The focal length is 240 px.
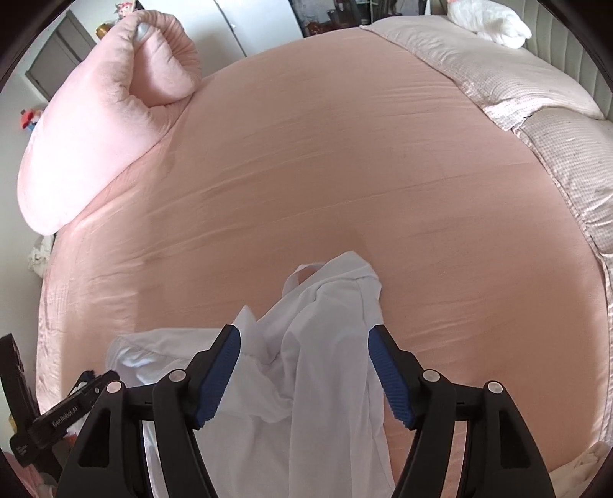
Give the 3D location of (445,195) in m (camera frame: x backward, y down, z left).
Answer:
(-0.204, -0.073, -0.142)

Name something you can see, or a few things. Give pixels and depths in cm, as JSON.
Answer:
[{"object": "white shirt", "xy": [306, 363], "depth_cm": 16.6}, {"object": "pink bedsheet", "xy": [345, 172], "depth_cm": 24.8}]

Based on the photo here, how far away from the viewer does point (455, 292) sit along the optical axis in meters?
0.171

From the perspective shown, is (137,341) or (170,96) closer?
(137,341)

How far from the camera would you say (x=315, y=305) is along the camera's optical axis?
17.2 cm

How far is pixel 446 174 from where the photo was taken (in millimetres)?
212

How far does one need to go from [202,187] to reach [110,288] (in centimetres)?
25.1

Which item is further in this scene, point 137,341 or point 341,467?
point 137,341

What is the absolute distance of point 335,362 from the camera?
0.159 meters

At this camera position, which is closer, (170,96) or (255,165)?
(255,165)

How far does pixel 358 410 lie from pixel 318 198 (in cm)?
20.3

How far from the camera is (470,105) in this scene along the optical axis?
240 mm

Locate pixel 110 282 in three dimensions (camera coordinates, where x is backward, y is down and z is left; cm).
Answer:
(-31.8, 3.0, 35.4)

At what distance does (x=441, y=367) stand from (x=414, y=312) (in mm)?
52

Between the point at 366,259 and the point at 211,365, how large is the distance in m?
0.159

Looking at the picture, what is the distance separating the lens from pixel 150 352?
0.222m

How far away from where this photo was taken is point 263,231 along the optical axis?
0.248 meters

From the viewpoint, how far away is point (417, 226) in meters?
0.202
